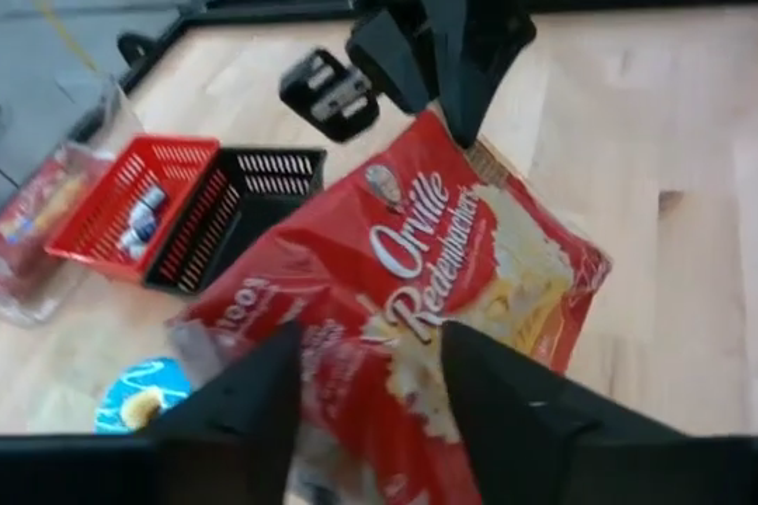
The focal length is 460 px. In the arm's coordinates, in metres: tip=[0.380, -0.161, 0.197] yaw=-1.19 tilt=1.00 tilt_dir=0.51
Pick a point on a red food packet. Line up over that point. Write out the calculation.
Red food packet: at (451, 257)
Spot straight below the gripper: (371, 341)
Gap right in the picture ≈ 0.025 m
Gap up in the picture ≈ 0.034 m
Picture right, in the arm's axes = (cos(yaw), sin(yaw)) = (cos(-1.19), sin(-1.19)) = (0.372, -0.928)
Picture up, in the arm's axes = (-sin(yaw), cos(yaw)) = (0.928, 0.372)
Move = gap right × picture right + gap up × picture up = 0.025 × (0.372, -0.928) + 0.034 × (0.928, 0.372) = (0.041, -0.011) m
Target = tip + move = (0.380, -0.161) + (0.041, -0.011) = (0.421, -0.172) m
Length of the move = √(0.041² + (-0.011)²) = 0.042 m
Lined up to begin with (within 0.02 m)? 0.042 ≥ 0.02, so no
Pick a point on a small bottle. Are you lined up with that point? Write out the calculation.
Small bottle: at (150, 201)
Spot straight below the gripper: (371, 341)
Gap right in the picture ≈ -0.237 m
Gap up in the picture ≈ 0.272 m
Picture right, in the arm's axes = (cos(yaw), sin(yaw)) = (cos(-1.19), sin(-1.19)) = (0.372, -0.928)
Picture up, in the arm's axes = (-sin(yaw), cos(yaw)) = (0.928, 0.372)
Move = gap right × picture right + gap up × picture up = -0.237 × (0.372, -0.928) + 0.272 × (0.928, 0.372) = (0.164, 0.321) m
Target = tip + move = (0.380, -0.161) + (0.164, 0.321) = (0.544, 0.160) m
Length of the move = √(0.164² + 0.321²) = 0.360 m
Lined up (within 0.02 m)? 0.360 ≥ 0.02, so no
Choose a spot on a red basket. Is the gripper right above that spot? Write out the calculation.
Red basket: at (163, 162)
Spot straight below the gripper: (371, 341)
Gap right in the picture ≈ -0.229 m
Gap up in the picture ≈ 0.319 m
Picture right, in the arm's axes = (cos(yaw), sin(yaw)) = (cos(-1.19), sin(-1.19)) = (0.372, -0.928)
Picture up, in the arm's axes = (-sin(yaw), cos(yaw)) = (0.928, 0.372)
Move = gap right × picture right + gap up × picture up = -0.229 × (0.372, -0.928) + 0.319 × (0.928, 0.372) = (0.211, 0.331) m
Target = tip + move = (0.380, -0.161) + (0.211, 0.331) = (0.591, 0.170) m
Length of the move = √(0.211² + 0.331²) = 0.393 m
Lined up (within 0.02 m)? 0.393 ≥ 0.02, so no
